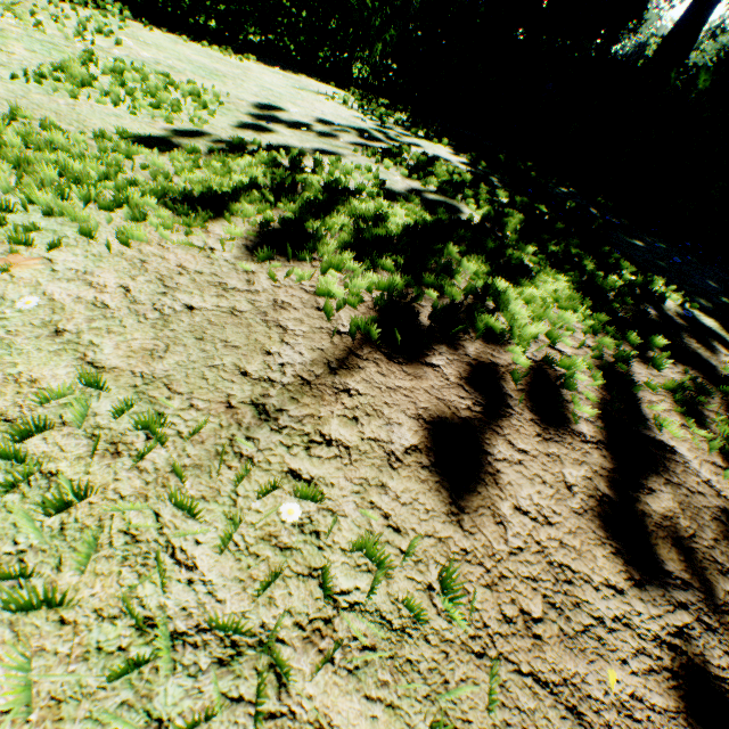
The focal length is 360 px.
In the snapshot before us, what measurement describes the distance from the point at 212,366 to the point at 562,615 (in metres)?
1.41

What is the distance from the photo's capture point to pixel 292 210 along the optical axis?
2514mm

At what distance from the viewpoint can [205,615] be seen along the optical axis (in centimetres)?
82

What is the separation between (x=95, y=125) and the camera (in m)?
2.88

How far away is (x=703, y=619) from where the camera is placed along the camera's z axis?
3.90 ft

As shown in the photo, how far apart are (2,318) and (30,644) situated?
112cm

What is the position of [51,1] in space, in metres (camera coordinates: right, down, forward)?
(-4.69, -5.44, 5.46)

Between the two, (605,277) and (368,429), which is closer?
(368,429)

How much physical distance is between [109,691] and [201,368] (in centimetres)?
92

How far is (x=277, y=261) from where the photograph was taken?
6.87 feet

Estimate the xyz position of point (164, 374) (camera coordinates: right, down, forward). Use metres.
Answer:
(-0.71, 0.03, 1.30)

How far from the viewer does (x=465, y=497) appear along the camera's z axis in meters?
1.29

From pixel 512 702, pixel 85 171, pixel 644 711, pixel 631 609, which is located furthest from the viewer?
pixel 85 171

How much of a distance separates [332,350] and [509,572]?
3.54 feet

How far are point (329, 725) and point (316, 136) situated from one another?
492 centimetres

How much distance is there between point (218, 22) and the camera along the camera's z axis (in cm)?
788

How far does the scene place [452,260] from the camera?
8.87 feet

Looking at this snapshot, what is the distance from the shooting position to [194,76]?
15.4 feet

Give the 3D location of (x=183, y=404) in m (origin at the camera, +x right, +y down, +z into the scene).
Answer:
(-0.61, 0.14, 1.23)

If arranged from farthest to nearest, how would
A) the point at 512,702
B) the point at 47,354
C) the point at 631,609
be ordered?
the point at 47,354 → the point at 631,609 → the point at 512,702

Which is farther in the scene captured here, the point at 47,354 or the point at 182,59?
the point at 182,59

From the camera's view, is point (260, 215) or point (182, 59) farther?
point (182, 59)

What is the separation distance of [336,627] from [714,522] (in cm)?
168
